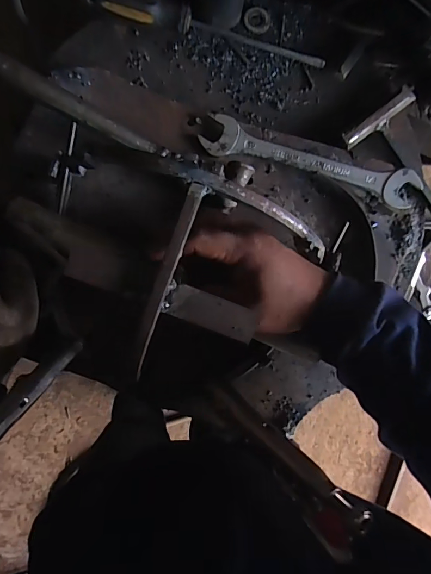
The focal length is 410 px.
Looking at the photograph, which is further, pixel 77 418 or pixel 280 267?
pixel 77 418

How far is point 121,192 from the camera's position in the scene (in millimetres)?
391

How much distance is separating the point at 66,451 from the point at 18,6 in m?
1.118

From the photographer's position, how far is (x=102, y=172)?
1.263 ft

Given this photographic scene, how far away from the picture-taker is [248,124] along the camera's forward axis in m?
0.420

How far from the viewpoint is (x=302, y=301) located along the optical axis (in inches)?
11.73

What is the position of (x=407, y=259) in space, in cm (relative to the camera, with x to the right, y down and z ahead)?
(20.2, -2.9, 42.9)

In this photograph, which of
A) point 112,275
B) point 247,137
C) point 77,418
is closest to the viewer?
point 112,275

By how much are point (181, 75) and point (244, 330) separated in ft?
0.920

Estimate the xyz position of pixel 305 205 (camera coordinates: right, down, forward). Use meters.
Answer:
(0.089, -0.081, 0.404)

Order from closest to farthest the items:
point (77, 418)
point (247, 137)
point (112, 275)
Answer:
point (112, 275) < point (247, 137) < point (77, 418)

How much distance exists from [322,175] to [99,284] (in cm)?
23.5

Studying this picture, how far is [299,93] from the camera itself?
1.393 ft

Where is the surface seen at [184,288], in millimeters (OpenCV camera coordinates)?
(-22, 1, 292)

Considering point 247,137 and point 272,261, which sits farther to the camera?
point 247,137

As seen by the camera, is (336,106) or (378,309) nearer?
(378,309)

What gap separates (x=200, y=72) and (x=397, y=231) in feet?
0.839

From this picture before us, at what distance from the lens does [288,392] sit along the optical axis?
0.393 m

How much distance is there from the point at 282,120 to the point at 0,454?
1194 mm

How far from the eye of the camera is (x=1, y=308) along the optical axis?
320 millimetres

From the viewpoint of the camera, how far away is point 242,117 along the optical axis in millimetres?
422

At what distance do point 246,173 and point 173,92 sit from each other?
12.4 cm

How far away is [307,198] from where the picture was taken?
0.403 m
